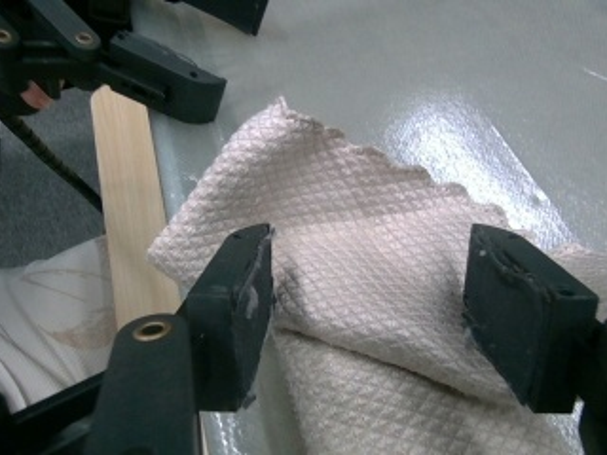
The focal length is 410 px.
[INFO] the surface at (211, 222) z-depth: 12.3 cm.
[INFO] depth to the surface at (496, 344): 8.4 cm.
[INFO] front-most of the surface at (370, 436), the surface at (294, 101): The surface at (370, 436).
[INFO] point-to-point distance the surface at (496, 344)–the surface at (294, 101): 16.3 cm.
